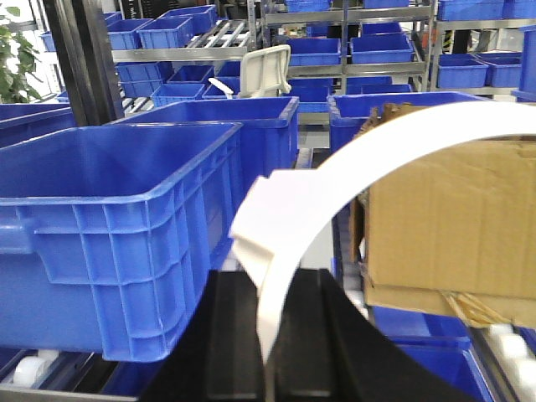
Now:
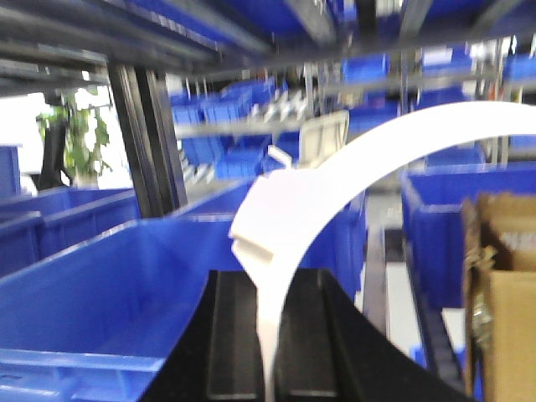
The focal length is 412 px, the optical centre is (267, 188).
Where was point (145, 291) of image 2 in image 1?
[87, 193]
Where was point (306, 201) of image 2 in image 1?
moved
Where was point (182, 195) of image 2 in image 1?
[119, 111]
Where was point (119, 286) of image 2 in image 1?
[61, 186]
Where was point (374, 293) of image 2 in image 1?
hidden
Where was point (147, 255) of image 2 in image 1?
[88, 160]
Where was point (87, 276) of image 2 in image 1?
[30, 172]
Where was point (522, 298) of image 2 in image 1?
hidden
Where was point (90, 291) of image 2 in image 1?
[34, 186]
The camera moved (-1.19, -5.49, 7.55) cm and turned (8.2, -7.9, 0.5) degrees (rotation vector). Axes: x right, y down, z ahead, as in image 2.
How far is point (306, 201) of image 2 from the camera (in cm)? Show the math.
Match in image 1: it moved, so can't triangulate
Depth ~ 10.6 cm
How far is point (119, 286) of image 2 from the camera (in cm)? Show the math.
Match in image 1: (61, 186)
Lens distortion: small
Without the rotation = (61, 186) rotated by (-8.2, 7.9, -0.5) degrees = (127, 245)
Shift in y = 245 - 286 = -41 px
Pixels from centre = 245 - 188 = 57 px
Depth = (focal length * move down - pixels from centre * move ahead) / shift = (412 * (-5.49) - 57 * 7.55) / (-41) = (-2261.88 - 430.35) / (-41) = -2692.23 / (-41) = 65.7 cm
